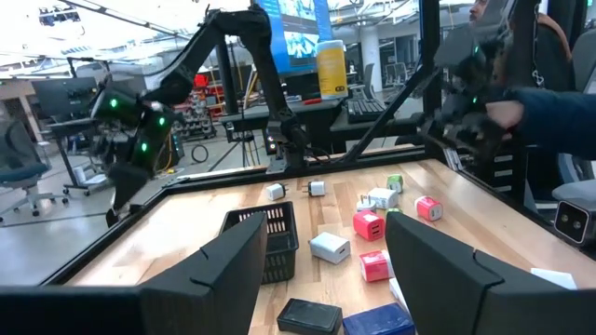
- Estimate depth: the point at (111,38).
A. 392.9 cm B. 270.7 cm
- A
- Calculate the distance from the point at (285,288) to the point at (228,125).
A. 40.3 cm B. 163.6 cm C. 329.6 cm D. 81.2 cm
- D
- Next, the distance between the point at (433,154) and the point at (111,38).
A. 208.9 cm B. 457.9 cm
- B
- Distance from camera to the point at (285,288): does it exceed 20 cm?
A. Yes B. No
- A
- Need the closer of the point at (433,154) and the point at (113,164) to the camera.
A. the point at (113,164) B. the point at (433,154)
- A
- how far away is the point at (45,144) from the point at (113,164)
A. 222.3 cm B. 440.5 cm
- B
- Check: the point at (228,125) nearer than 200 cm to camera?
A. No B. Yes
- B
